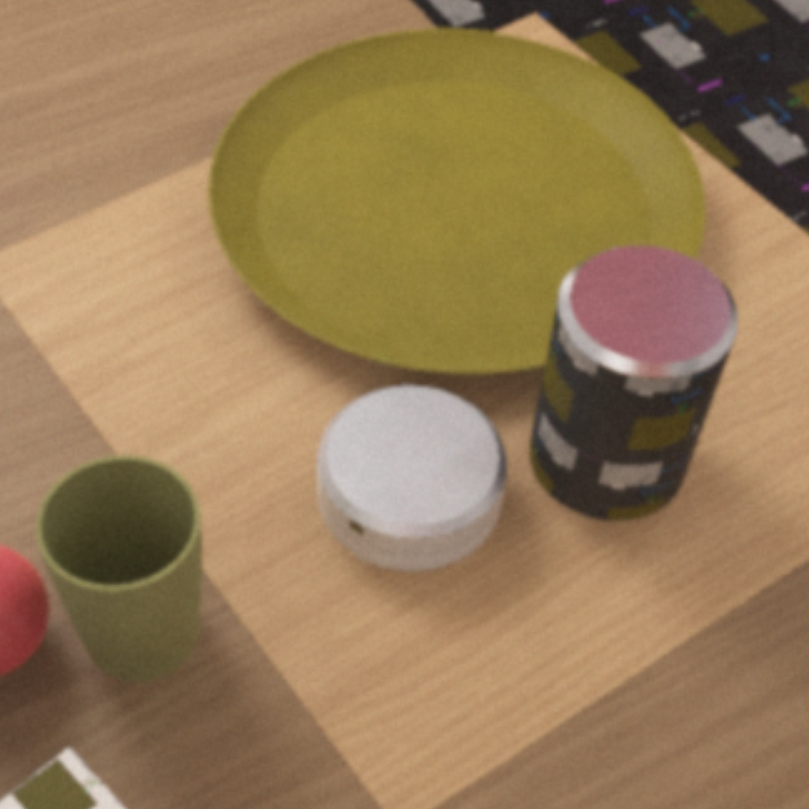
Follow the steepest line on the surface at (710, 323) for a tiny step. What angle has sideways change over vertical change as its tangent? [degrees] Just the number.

90

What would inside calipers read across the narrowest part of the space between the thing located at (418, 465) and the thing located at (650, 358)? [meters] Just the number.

0.017

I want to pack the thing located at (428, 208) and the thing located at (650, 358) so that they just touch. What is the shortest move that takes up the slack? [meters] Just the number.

0.011

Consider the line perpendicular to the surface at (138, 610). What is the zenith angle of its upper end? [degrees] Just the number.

87

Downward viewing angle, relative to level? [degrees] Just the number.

51

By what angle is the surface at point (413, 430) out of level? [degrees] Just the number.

0

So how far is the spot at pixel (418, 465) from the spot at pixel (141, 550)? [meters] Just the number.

0.127

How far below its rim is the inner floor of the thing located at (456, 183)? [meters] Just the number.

0.017

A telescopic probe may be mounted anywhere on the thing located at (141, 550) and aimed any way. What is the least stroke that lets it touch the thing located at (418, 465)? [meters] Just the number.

0.067

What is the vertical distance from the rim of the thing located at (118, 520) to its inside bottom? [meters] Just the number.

0.078

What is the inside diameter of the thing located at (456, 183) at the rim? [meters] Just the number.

0.259

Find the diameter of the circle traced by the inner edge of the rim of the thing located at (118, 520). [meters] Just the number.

0.059

